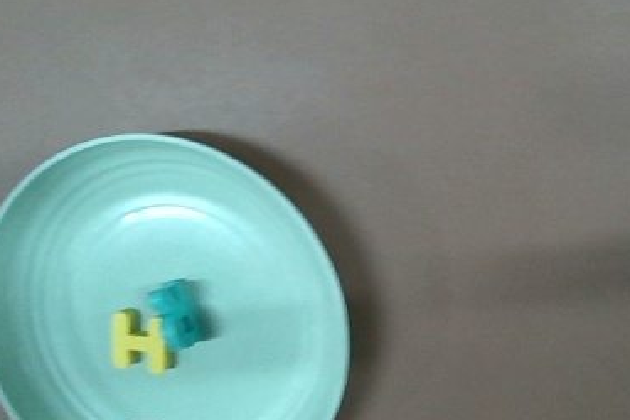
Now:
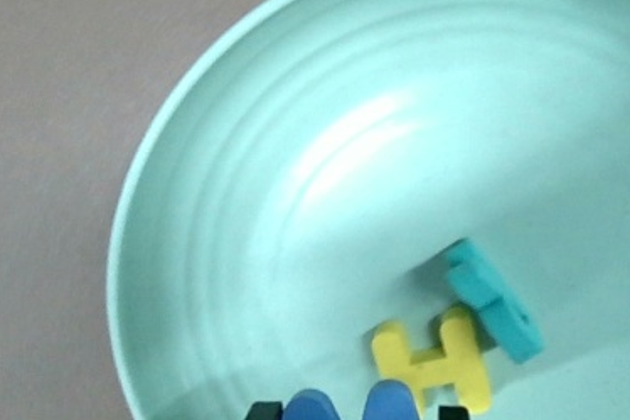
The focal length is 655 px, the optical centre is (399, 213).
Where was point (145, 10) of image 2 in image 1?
[66, 106]
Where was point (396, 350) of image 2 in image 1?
[123, 325]
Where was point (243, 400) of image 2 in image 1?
[41, 324]
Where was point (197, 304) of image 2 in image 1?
[35, 263]
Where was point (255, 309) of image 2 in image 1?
[65, 277]
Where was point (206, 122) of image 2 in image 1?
[68, 175]
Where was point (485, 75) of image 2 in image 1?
[212, 203]
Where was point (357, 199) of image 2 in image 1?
[135, 240]
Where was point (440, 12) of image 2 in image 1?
[195, 167]
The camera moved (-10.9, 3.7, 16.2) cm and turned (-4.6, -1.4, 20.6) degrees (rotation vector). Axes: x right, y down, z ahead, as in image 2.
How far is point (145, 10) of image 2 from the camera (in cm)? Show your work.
Same point in image 1: (66, 106)
Lens distortion: small
With the camera's turn undone = (66, 106) rotated by (4.6, 1.4, -20.6) degrees = (57, 176)
Parallax in y = 176 − 10 = 166 px
Pixels from centre = 176 − 213 = -37 px
Depth = (focal length × move down − pixels from centre × move ahead) / parallax = (655 × 3.7 − (-37) × 16.2) / 166 = (2423.5 − (-599.4)) / 166 = 3022.9 / 166 = 18.2 cm
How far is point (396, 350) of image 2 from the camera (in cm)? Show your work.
Same point in image 1: (123, 325)
Lens distortion: small
With the camera's turn undone = (123, 325) rotated by (4.6, 1.4, -20.6) degrees = (192, 356)
Parallax in x = 192 − 396 = -204 px
Pixels from centre = 192 − 399 = -207 px
Depth = (focal length × move right − pixels from centre × move ahead) / parallax = (655 × (-10.9) − (-207) × 16.2) / (-204) = (-7139.5 − (-3353.4)) / (-204) = -3786.1 / (-204) = 18.6 cm
